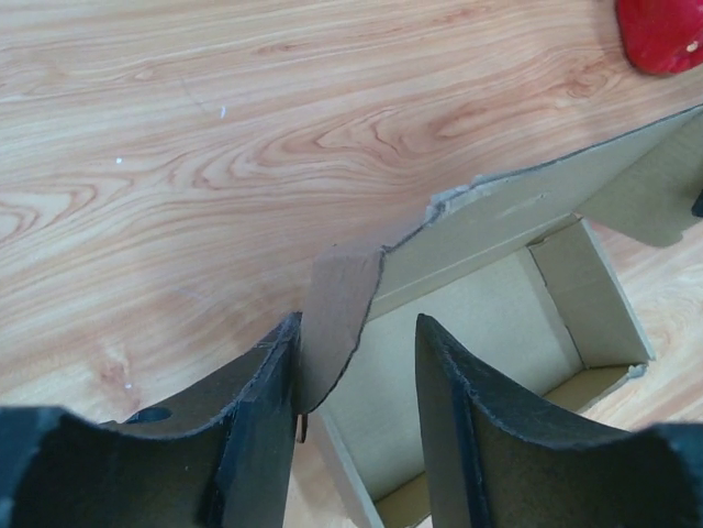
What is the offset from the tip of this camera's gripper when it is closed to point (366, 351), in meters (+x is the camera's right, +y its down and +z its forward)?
(0.006, 0.030, 0.118)

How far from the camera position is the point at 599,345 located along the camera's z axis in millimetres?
291

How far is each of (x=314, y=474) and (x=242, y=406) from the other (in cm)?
18.6

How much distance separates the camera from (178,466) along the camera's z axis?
4.8 centimetres

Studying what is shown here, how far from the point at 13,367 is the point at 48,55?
0.553 feet

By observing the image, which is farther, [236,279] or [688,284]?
[688,284]

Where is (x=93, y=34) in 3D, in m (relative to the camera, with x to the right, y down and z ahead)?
(-0.147, -0.131, 0.273)

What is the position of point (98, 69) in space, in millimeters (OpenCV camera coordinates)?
(-142, -109, 269)

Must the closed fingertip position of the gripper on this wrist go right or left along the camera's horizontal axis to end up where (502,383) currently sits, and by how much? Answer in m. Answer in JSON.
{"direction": "right", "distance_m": 0.027}

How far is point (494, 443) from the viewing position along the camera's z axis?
0.201 feet

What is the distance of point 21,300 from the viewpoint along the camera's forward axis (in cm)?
23.0

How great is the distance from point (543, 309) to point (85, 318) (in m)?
0.265

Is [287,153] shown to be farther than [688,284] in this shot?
No

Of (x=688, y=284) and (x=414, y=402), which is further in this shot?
(x=688, y=284)

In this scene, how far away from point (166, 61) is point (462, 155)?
19.4cm

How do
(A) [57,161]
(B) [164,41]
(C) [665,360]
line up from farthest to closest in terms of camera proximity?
1. (C) [665,360]
2. (B) [164,41]
3. (A) [57,161]

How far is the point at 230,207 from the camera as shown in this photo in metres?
0.269

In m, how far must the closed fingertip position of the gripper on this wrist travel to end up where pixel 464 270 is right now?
0.135

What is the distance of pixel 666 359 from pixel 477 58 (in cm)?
25.2

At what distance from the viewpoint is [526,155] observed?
1.099 ft

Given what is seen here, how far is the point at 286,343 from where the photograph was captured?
0.114 meters

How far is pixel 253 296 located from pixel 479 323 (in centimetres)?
13.7

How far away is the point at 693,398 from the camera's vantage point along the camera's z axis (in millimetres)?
320

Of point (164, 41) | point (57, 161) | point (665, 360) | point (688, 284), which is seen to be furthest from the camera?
point (688, 284)

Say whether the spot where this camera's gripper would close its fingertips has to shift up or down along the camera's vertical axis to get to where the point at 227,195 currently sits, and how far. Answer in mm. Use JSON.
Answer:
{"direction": "up", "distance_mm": 57}

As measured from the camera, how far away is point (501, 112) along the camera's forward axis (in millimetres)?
339

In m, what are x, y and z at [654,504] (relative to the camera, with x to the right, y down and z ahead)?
(0.022, 0.017, 0.033)
